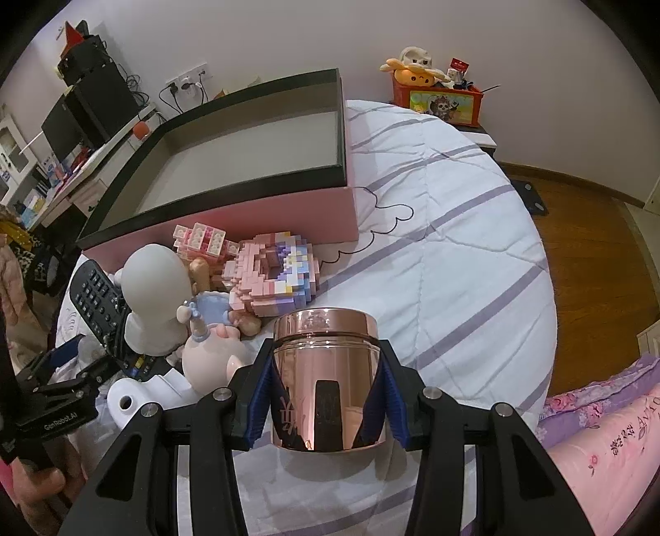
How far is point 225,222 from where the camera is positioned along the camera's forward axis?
150 millimetres

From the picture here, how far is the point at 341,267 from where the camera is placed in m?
0.158

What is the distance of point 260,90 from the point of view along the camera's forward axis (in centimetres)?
25.2

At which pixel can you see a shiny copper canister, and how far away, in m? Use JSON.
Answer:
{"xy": [328, 377], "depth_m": 0.080}

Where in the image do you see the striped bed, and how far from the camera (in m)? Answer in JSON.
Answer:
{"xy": [454, 256], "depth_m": 0.145}

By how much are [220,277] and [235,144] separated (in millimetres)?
215

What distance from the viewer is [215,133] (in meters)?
0.298

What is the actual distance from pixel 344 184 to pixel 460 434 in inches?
4.84

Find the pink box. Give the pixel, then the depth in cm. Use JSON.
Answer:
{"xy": [248, 165], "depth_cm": 23.5}

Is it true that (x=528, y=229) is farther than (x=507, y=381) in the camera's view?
Yes

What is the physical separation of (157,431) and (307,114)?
341 millimetres

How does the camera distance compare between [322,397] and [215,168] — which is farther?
[215,168]

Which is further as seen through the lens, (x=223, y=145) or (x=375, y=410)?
(x=223, y=145)

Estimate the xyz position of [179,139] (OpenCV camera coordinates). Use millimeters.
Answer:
(-225, -221, 298)

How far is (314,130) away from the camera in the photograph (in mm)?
247

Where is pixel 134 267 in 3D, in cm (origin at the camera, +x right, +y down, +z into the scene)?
(-10.6, -0.9, 11.3)

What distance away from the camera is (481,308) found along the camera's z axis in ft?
0.412

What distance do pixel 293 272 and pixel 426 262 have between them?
80 mm

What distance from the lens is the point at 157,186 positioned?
268mm

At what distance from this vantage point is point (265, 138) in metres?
0.259
